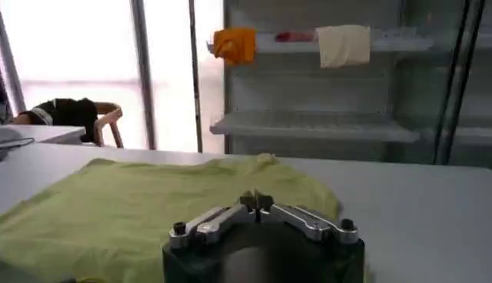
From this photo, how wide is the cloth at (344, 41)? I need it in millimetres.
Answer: About 193 mm, judging by the image.
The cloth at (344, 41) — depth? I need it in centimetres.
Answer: Approximately 99.8 cm.
